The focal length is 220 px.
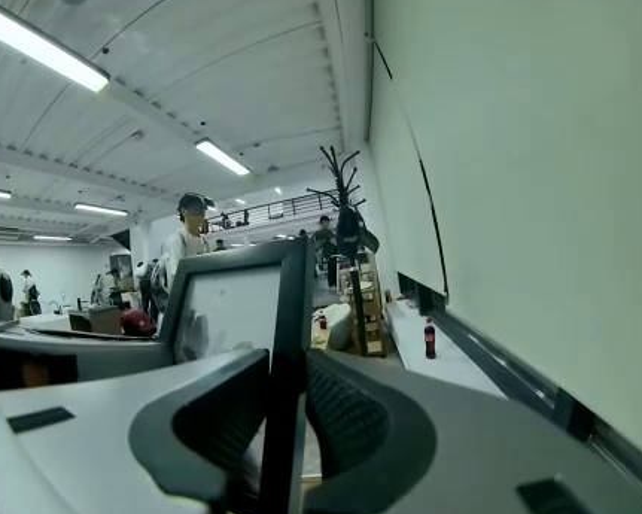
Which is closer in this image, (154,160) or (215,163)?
(154,160)

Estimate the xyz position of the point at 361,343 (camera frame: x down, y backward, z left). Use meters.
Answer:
(0.522, -1.338, -0.248)

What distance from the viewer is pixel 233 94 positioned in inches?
75.15

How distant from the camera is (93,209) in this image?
2.92 m

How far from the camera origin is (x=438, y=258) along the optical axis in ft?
4.14

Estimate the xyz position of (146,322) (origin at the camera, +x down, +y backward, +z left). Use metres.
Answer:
(1.153, -3.082, 2.870)

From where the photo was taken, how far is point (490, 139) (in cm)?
56.0

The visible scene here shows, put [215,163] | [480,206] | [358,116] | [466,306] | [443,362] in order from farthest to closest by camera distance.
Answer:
[215,163], [358,116], [443,362], [466,306], [480,206]

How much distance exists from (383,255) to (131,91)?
3.38m

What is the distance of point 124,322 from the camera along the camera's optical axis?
2.77m

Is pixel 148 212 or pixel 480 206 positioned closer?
pixel 480 206

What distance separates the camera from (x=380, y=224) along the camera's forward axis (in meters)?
2.97

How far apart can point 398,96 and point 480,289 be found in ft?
4.04

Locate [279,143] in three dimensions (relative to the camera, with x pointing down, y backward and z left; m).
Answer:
(-1.720, -3.147, 0.608)

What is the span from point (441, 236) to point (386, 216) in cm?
172.4

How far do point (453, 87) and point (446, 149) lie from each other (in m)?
0.28

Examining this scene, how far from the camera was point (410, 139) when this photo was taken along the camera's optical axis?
1295 millimetres

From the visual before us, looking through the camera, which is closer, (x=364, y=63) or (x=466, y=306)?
(x=466, y=306)

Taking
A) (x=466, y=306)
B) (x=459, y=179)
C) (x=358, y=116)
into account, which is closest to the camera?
(x=459, y=179)

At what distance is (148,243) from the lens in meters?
3.78

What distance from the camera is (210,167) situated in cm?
337.0

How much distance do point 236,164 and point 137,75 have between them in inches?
67.04

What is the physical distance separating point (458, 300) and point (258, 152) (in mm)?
3342
